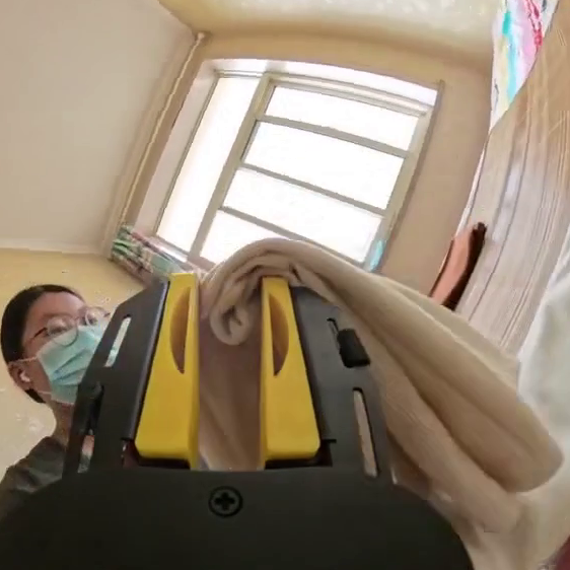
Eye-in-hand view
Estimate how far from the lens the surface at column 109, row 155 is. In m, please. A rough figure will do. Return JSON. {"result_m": 2.14}
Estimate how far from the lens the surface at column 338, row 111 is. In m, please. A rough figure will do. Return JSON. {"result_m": 2.16}
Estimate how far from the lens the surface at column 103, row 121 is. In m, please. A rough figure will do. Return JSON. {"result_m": 1.93}
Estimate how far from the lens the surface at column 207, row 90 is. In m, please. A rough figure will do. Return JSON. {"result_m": 2.47}
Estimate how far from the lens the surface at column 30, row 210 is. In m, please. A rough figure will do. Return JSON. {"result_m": 1.76}
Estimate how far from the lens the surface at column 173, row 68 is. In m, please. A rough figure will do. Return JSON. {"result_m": 2.19}
